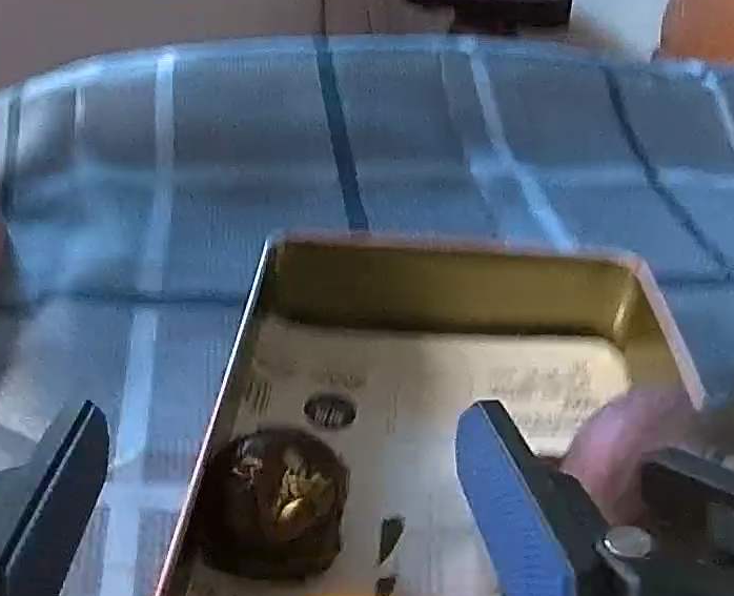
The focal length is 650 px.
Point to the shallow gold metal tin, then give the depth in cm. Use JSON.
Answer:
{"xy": [661, 316], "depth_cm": 21.7}

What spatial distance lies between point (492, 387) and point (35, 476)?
0.189m

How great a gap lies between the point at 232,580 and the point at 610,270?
17.8 cm

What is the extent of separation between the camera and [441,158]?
1.249ft

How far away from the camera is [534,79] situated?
0.417 metres

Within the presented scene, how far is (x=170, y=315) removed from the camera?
0.268 meters

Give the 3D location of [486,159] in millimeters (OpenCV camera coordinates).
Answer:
(74, -83, 386)

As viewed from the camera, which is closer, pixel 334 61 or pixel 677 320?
pixel 677 320

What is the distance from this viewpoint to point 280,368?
245mm

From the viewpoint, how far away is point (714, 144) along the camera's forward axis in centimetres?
42.7

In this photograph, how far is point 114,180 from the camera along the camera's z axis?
343 mm

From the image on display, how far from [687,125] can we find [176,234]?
14.46 inches

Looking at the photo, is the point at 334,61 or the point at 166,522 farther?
the point at 334,61

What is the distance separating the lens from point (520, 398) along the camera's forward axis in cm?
24.4

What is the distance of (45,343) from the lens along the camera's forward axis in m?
0.248

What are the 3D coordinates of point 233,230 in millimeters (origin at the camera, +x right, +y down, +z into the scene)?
(-68, -34, 324)

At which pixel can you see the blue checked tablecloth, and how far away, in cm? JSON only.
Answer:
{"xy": [378, 138], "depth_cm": 38.0}

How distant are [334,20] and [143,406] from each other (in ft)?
7.937

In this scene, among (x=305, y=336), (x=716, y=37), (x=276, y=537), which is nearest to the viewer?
(x=276, y=537)
